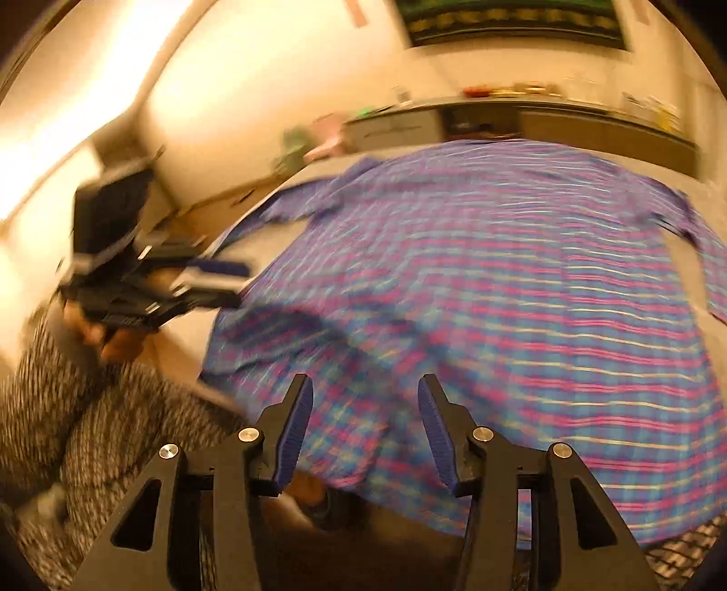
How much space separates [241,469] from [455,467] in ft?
0.197

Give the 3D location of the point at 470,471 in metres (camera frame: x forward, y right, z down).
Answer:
(0.064, 0.031, 0.047)

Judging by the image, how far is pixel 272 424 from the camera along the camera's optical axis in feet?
0.277

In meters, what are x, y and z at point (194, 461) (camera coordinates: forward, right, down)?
(0.064, -0.051, 0.048)

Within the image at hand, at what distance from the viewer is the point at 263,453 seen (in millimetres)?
72

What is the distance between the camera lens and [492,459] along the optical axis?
6.3cm

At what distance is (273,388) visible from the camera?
0.253 m

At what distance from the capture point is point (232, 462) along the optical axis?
6.3 cm

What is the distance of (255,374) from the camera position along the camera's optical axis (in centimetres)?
26.7

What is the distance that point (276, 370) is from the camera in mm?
266

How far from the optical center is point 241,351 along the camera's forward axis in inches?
11.11

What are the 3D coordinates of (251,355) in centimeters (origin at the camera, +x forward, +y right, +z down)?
(27.9, -11.9, 5.5)

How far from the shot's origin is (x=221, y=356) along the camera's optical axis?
276mm
